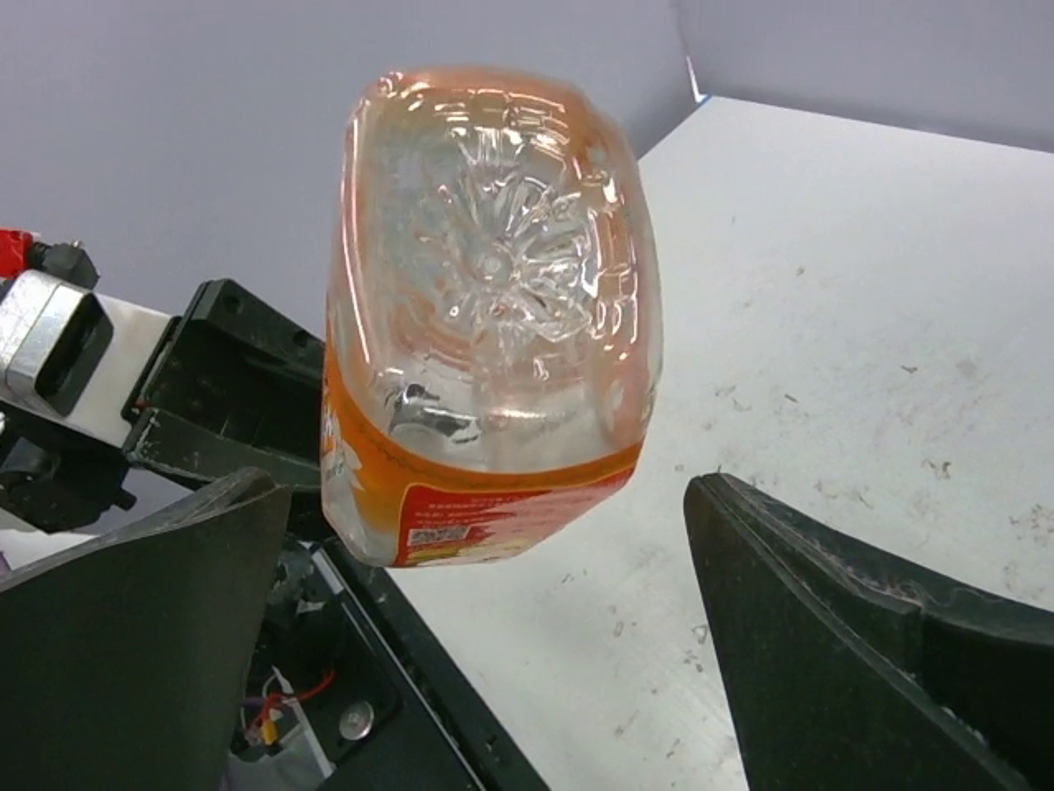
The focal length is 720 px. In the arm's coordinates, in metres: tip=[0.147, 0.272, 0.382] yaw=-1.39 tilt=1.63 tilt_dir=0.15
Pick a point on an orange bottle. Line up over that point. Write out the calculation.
Orange bottle: at (494, 361)
Spot straight below the gripper: (506, 513)
Offset right in the picture: about 0.013 m
Offset up in the picture: about 0.007 m
Picture right, in the arm's axes = (cos(yaw), sin(yaw)) = (cos(-1.39), sin(-1.39)) = (0.180, -0.984)
Picture up, in the arm's axes = (-sin(yaw), cos(yaw)) = (0.984, 0.180)
Move = offset right * picture right + offset up * picture up = 0.013 * (0.180, -0.984) + 0.007 * (0.984, 0.180) = (0.009, -0.012) m
Goal = tip + move = (0.147, 0.272) + (0.009, -0.012) = (0.156, 0.260) m
Distance to move = sqrt(0.009^2 + (-0.012)^2) = 0.015 m
Already lined up (within 0.02 m)? 0.015 < 0.02, so yes
